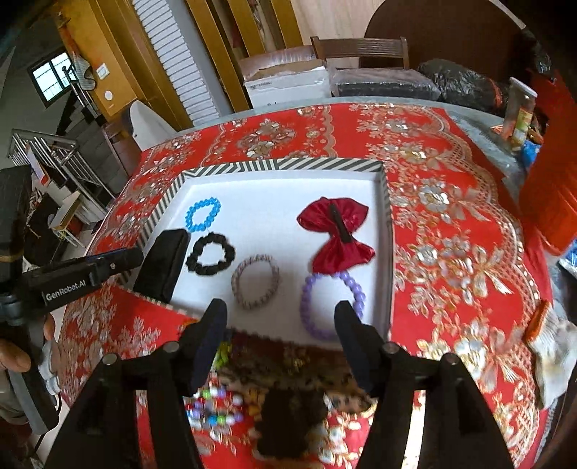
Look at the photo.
The distance from the camera to the white tray @ <202, 188> is 36 cm.
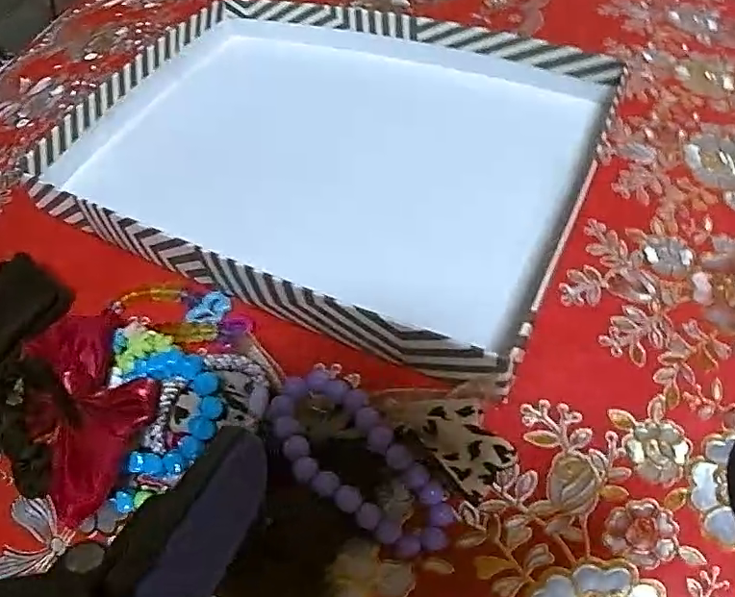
The distance from the camera to the red bow @ <86, 410> is 22 cm.
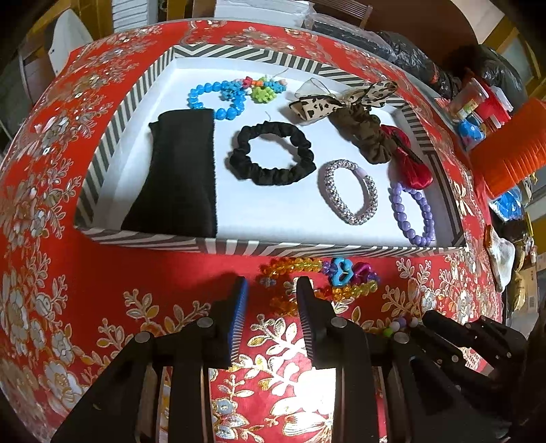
The distance from the camera to the folded black cloth @ <180, 173> is 11 cm.
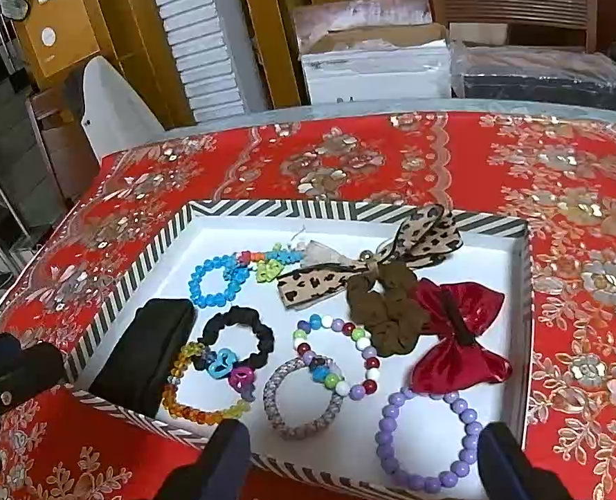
The distance from the camera to pixel <478, 153> is 46 cm.
